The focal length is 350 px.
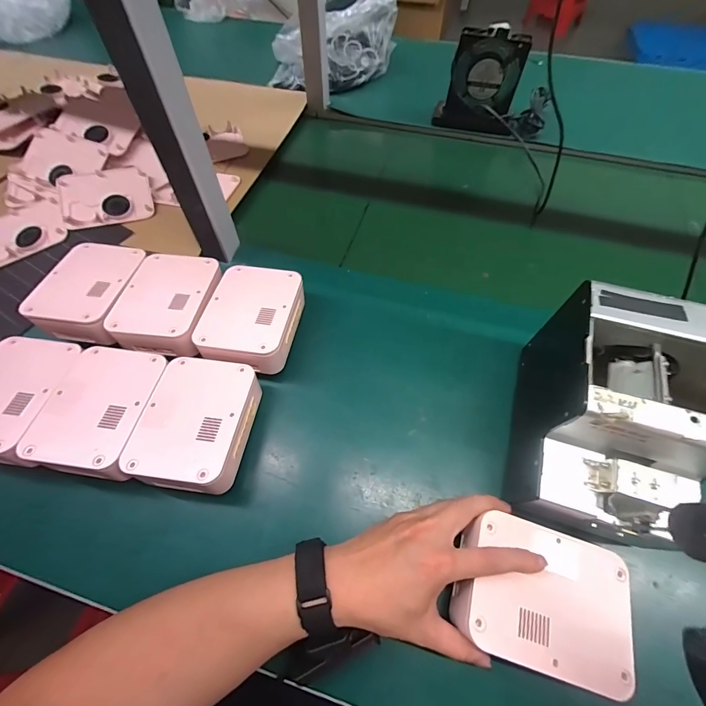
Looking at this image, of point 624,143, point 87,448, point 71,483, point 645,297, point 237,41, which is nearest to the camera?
point 645,297

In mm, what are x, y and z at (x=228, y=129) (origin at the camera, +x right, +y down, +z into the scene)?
(-233, -418, 653)

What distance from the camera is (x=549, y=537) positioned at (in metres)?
0.296

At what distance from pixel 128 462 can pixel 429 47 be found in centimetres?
106.4

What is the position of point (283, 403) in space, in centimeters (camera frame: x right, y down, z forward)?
(-8.3, 6.1, 41.8)

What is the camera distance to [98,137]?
1.831ft

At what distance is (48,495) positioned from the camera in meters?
0.374

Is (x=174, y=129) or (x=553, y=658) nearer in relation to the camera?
(x=553, y=658)

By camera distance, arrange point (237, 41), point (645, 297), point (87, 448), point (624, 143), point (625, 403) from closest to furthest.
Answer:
1. point (625, 403)
2. point (645, 297)
3. point (87, 448)
4. point (624, 143)
5. point (237, 41)

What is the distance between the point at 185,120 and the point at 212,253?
0.545 ft

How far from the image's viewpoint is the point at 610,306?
11.22 inches

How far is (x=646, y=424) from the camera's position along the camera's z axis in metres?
0.244

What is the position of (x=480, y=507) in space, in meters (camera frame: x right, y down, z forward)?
(0.112, 0.135, 0.305)

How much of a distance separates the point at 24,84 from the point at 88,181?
334mm

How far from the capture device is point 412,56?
830 mm

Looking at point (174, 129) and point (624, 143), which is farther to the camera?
point (624, 143)

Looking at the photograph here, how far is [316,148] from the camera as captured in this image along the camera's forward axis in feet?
2.412

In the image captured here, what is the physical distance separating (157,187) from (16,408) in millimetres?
393

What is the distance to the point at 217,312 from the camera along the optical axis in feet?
1.318

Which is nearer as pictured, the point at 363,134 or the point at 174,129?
the point at 174,129

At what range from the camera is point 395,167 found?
78.7 centimetres

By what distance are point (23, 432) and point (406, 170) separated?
798 mm

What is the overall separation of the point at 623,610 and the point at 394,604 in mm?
186
